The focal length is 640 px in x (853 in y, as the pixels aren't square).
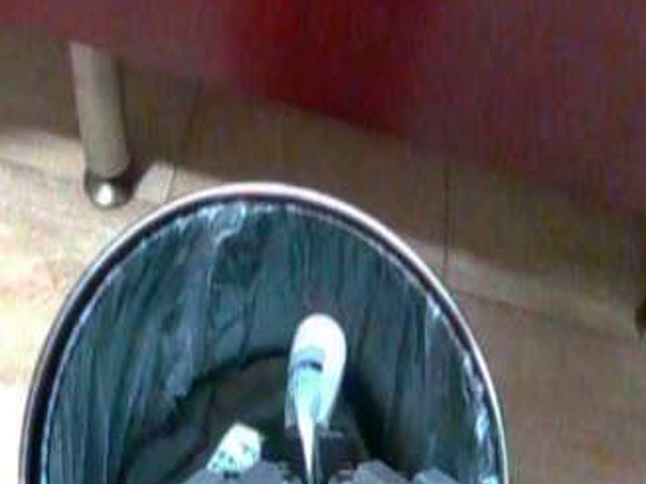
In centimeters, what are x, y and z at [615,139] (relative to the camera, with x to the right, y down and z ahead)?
(21.5, -5.7, 49.4)

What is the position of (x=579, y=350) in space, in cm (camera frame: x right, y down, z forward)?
(27.9, 8.9, 72.7)

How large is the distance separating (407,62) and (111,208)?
1.318 feet

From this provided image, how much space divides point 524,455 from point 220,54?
17.07 inches

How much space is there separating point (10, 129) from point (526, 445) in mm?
642

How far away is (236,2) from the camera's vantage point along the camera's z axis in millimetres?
460

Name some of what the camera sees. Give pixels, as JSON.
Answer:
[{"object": "open bin", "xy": [97, 332]}, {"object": "small white tube", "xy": [313, 362]}]

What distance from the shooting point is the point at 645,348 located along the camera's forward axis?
0.730 m

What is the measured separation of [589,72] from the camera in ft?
1.507

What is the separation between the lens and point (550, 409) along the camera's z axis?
694mm

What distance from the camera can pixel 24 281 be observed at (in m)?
0.669

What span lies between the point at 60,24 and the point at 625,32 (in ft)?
1.354

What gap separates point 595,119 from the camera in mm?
484

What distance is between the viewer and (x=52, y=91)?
2.528ft

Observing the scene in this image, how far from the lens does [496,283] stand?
29.52 inches
